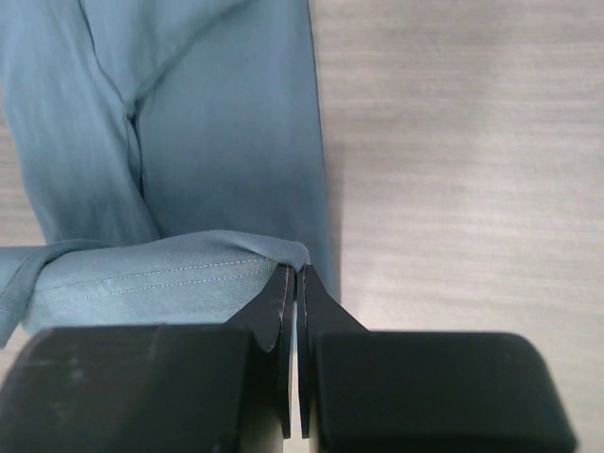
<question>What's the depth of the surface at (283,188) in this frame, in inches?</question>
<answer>9.5 inches</answer>
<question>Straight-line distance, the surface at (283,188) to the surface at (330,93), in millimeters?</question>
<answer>65 millimeters</answer>
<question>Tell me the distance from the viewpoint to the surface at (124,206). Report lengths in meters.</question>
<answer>0.267 meters</answer>
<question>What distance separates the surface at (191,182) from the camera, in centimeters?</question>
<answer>25.5 centimeters</answer>
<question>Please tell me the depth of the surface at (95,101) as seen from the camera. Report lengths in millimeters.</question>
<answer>250 millimeters</answer>
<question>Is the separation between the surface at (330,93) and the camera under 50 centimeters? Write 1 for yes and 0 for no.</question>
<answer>1</answer>
